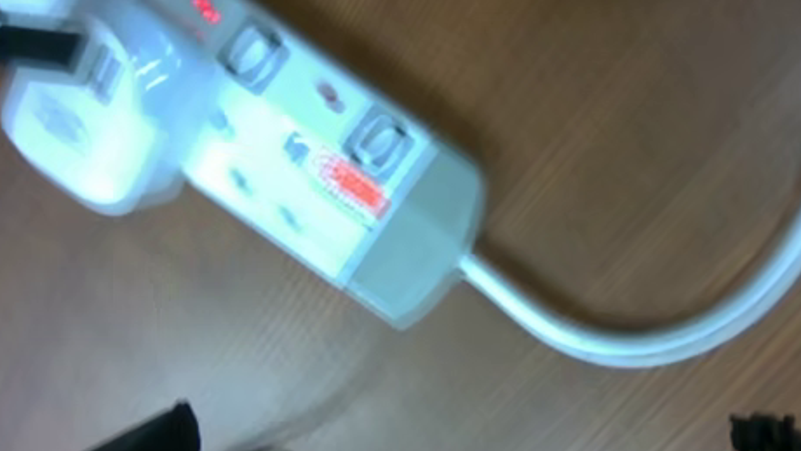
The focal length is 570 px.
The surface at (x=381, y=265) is 25 mm above the work surface.
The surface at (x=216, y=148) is 25 mm above the work surface.
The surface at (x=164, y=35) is 53 mm above the work surface.
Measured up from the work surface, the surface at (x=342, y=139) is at 24 mm.
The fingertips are 141 mm off the work surface.
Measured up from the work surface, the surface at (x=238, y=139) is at 25 mm.
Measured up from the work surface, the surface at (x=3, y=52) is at 84 mm.
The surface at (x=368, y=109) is 19 mm above the work surface.
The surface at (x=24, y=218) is 0 mm above the work surface.
